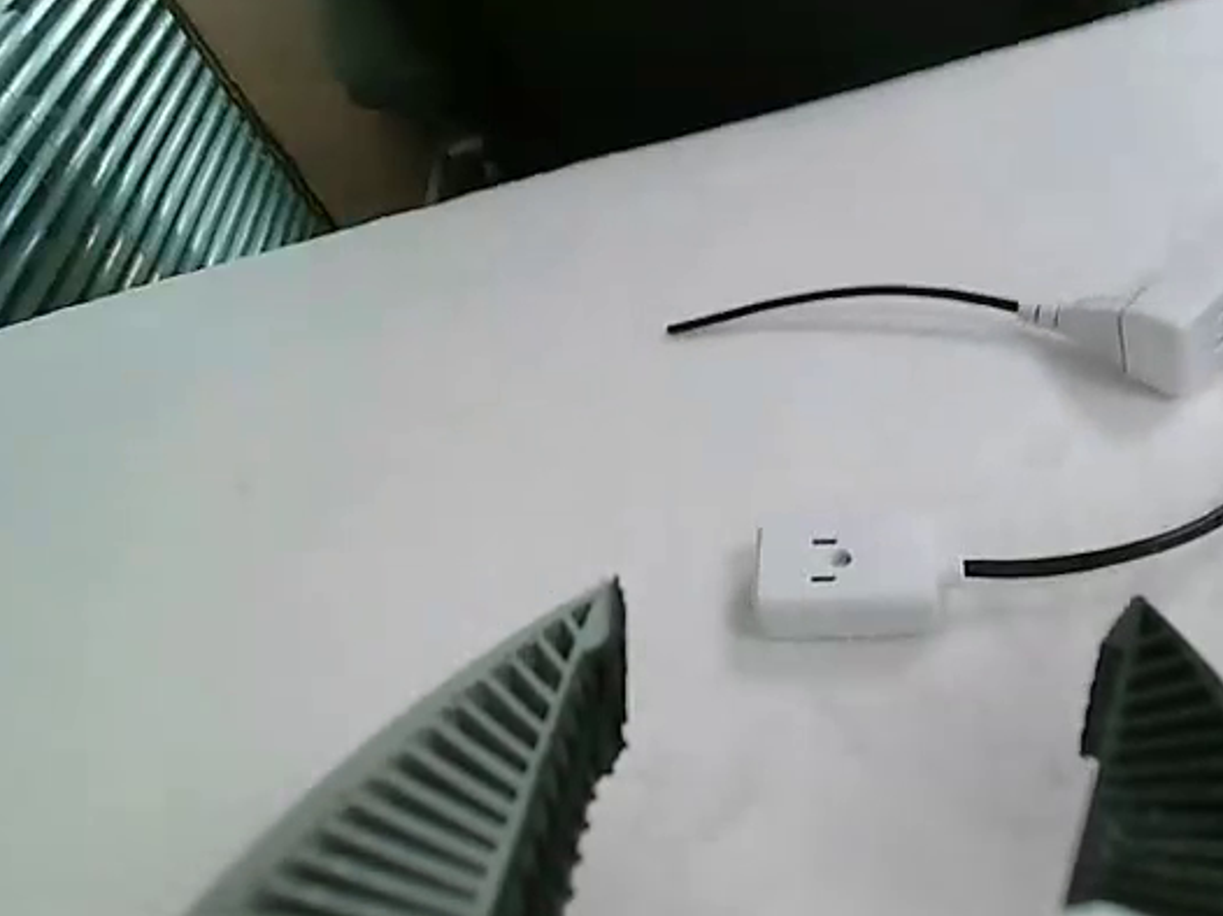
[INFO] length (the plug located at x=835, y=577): 5.5 centimeters
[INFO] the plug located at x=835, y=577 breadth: 3.2 centimeters
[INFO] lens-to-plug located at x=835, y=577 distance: 28.2 centimeters
